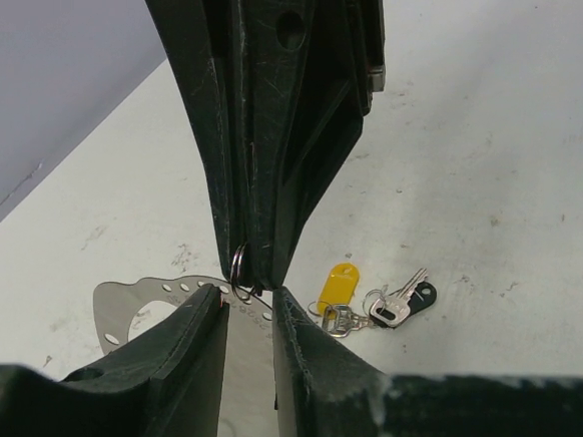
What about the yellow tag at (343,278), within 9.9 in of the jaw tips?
Yes.

